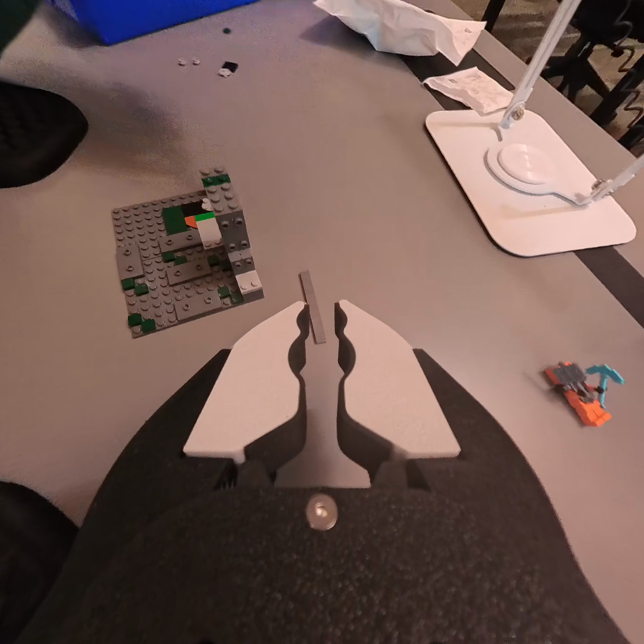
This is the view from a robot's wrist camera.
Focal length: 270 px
Has the teal pickaxe at (603, 378) got more than 30 centimetres of space between it and the camera? True or false?
False.
how about point (390, 393), is it farther than 20 centimetres from the camera
True or false?
False.
Find the distance between the blue box at (139, 17) and the camera. Give it in centimetres. Round it. Spell it out.
Thirty-five centimetres.
